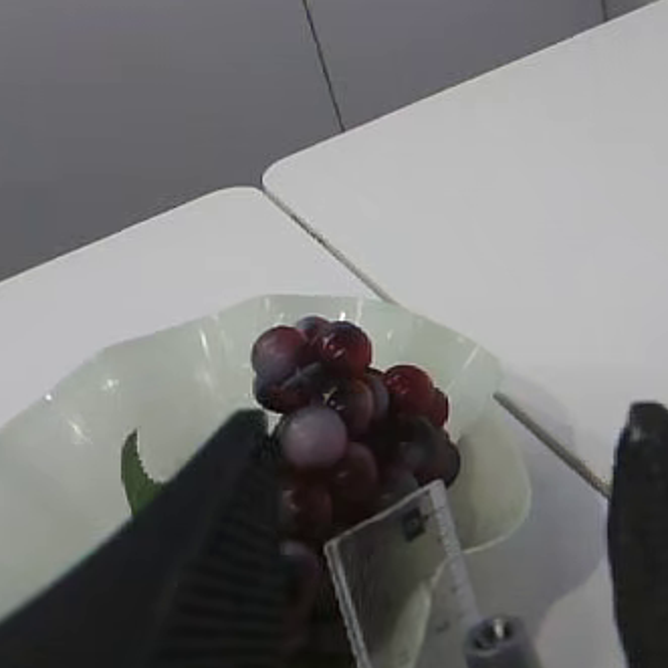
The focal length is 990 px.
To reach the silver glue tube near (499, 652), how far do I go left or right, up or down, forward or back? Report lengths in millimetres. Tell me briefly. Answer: Head 11mm right, 68mm down and 28mm forward.
